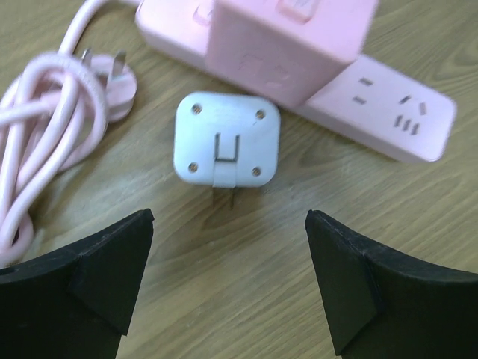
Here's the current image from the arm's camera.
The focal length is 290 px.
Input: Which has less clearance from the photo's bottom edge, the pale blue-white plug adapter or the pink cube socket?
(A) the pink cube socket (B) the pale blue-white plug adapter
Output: (B)
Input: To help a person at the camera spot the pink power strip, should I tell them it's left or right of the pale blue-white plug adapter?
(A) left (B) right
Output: (B)
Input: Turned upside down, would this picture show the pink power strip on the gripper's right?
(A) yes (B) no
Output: (B)
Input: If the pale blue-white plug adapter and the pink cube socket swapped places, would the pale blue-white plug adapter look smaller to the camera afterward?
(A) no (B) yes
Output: (A)
